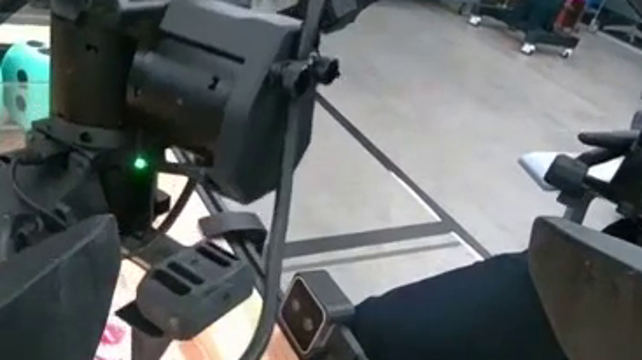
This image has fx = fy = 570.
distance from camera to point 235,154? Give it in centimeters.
21.4 cm
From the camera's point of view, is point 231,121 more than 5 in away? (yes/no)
yes
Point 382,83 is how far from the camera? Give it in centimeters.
348.0 cm
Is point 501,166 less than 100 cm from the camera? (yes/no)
no
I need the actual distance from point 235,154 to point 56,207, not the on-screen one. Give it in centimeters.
9.9 cm
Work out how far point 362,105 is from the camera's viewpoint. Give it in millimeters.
3092 mm
